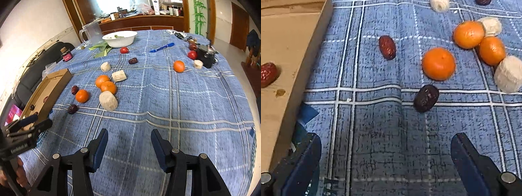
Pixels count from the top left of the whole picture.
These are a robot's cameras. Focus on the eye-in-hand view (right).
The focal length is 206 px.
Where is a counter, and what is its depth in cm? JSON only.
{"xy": [387, 15], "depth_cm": 26.2}
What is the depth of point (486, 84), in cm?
20.1
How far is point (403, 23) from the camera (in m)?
0.251
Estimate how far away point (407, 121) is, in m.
0.180
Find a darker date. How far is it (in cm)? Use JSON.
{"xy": [426, 98], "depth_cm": 17.6}
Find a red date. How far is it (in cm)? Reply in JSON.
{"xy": [387, 47], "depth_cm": 21.6}
